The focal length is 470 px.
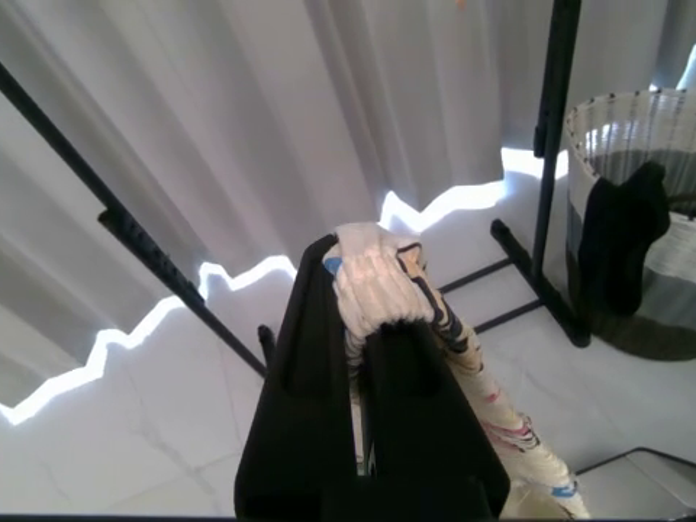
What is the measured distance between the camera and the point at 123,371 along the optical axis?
4.408 feet

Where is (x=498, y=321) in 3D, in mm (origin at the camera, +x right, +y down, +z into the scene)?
(367, 149, 1206)

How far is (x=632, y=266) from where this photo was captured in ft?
2.58

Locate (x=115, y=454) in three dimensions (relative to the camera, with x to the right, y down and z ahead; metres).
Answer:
(-0.632, 0.528, 1.215)

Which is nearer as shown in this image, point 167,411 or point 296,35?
point 296,35

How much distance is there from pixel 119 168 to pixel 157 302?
1.444 ft

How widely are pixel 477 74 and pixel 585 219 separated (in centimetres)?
51.2

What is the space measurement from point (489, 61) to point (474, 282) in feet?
1.79

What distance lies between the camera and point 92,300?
1234 millimetres

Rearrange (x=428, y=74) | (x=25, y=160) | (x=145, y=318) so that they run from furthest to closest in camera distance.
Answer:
(x=145, y=318)
(x=428, y=74)
(x=25, y=160)

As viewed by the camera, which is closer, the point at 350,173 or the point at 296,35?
the point at 296,35

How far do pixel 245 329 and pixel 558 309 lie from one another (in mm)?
819

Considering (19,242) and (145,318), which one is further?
(145,318)

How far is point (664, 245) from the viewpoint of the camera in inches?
31.04

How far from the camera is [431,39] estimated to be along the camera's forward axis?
1087 mm

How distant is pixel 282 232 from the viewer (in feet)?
4.33

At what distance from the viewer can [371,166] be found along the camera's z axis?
51.17 inches

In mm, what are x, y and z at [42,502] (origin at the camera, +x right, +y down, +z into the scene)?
(-824, 655, 1184)

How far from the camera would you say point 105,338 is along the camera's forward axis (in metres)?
1.36

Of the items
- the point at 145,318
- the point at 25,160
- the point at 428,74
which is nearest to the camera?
the point at 25,160

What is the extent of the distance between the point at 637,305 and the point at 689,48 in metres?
1.07

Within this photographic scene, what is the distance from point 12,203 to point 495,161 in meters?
1.25

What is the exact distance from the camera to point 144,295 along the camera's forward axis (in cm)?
129.6
